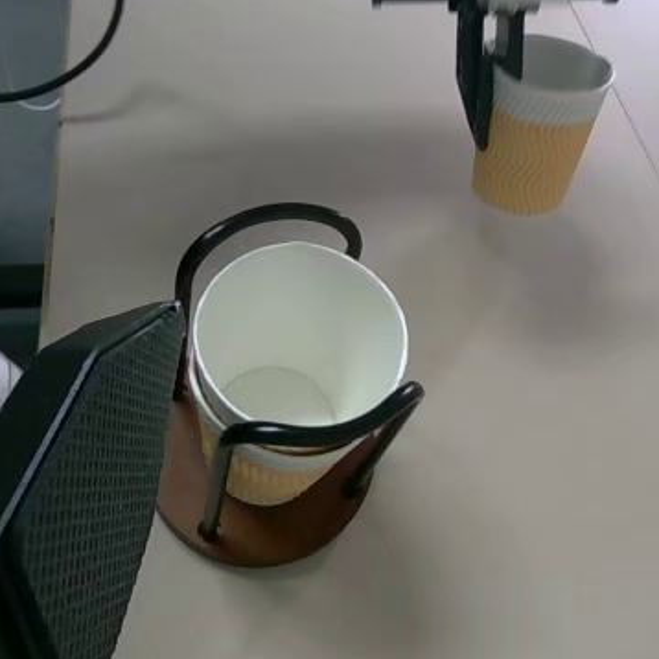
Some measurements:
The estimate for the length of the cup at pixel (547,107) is 10.3 cm.
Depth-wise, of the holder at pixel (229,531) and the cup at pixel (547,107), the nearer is the holder.
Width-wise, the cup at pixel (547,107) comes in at 5.5 cm.
